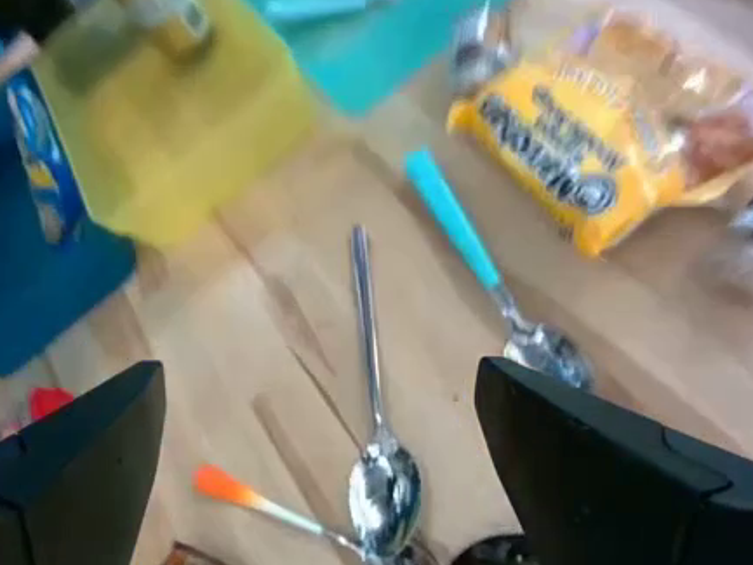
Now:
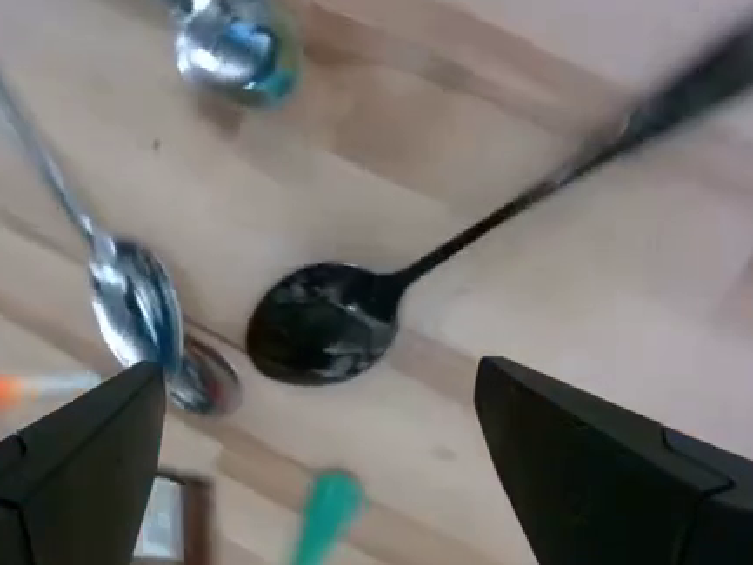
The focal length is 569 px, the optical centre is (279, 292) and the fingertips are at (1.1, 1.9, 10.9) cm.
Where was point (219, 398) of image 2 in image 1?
out of view
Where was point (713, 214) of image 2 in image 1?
out of view
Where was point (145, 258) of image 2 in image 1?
[412, 464]
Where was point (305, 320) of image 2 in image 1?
out of view
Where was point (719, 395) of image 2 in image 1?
out of view
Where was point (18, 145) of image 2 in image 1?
[359, 346]
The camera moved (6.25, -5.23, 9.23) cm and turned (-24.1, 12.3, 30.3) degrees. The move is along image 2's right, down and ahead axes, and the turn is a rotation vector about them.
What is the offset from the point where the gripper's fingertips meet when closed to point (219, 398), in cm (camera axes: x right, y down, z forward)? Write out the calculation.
In image 1: out of view, so can't triangulate
Depth: about 22.2 cm
Right of the camera = (x - centre x) * depth / focal length = (219 - 279) * 22.2 / 569 = -2.3 cm
Down from the camera = (y - centre y) * depth / focal length = (398 - 292) * 22.2 / 569 = 4.1 cm
Offset = (right, down, depth) - fingertips = (-2.3, 4.1, 22.2) - (1.1, 1.9, 10.9) = (-3.4, 2.2, 11.3) cm
Between the fingers? no
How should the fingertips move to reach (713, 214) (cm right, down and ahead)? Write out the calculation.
In image 1: out of view, so can't triangulate
Depth: about 17.7 cm
Right of the camera: about 13.7 cm
Down from the camera: about -2.5 cm
Offset = (right, down, depth) - fingertips = (13.7, -2.5, 17.7) - (1.1, 1.9, 10.9) = (12.6, -4.4, 6.8) cm
Between the fingers? no
